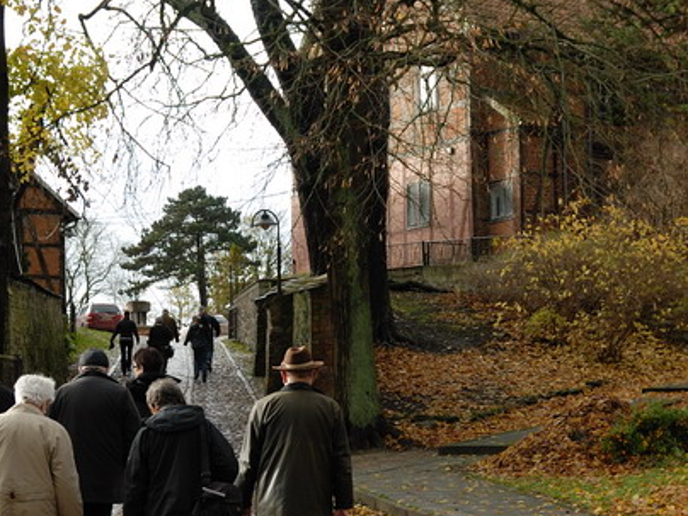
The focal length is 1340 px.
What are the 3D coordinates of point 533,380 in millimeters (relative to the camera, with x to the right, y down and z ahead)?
(3743, 2419, 26330)

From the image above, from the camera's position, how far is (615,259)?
2797 centimetres

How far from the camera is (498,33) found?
56.3ft

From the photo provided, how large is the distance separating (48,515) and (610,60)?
11553mm

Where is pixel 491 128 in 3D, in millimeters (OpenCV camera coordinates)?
(2171, -1892, 19964)

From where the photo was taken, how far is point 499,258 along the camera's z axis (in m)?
31.7

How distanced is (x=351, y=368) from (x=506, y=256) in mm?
11393

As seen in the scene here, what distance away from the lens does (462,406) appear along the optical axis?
23843 mm

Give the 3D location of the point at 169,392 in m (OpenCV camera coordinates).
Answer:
(-1.06, 0.82, 8.14)

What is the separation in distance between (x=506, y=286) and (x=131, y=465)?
2328cm

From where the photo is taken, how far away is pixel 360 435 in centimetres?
2041

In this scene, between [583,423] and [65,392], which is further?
[583,423]

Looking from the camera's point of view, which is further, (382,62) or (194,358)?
(194,358)

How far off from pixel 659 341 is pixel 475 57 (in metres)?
13.3

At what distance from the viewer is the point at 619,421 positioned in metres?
17.9

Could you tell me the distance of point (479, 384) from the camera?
84.7 feet

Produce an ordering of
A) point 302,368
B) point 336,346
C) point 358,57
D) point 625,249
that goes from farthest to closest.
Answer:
point 625,249 → point 336,346 → point 358,57 → point 302,368

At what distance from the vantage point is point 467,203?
42495mm

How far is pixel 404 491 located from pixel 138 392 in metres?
4.40

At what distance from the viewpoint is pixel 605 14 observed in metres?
18.7

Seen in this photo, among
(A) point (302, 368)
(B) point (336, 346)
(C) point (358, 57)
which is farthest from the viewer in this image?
(B) point (336, 346)

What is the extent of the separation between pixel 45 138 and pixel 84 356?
31.3ft

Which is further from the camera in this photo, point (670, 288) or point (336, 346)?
point (670, 288)
